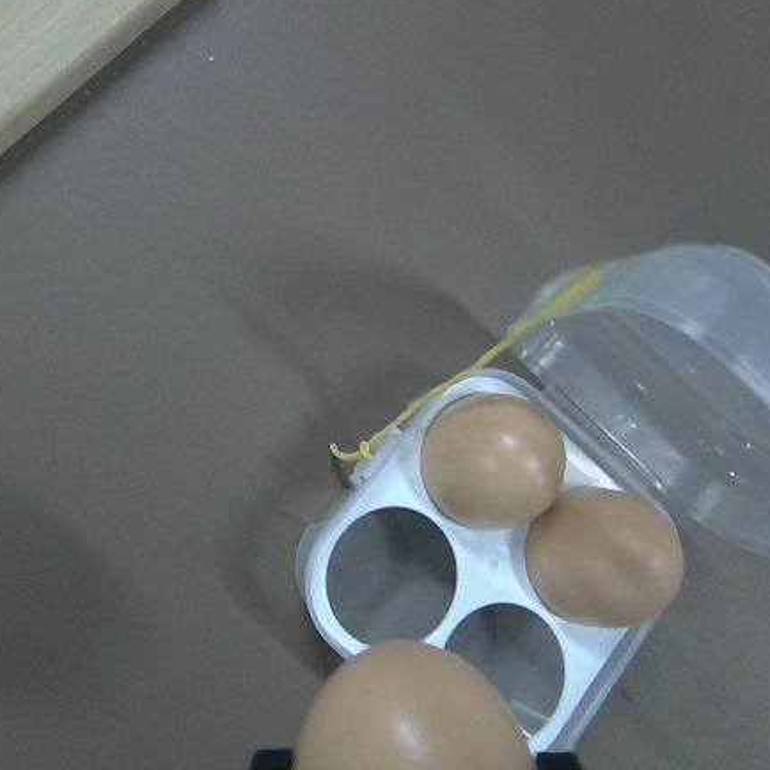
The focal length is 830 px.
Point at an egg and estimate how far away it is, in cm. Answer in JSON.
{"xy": [405, 707], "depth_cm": 14.0}
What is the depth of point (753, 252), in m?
0.338
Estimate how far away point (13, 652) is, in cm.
25.6
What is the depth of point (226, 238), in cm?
28.7
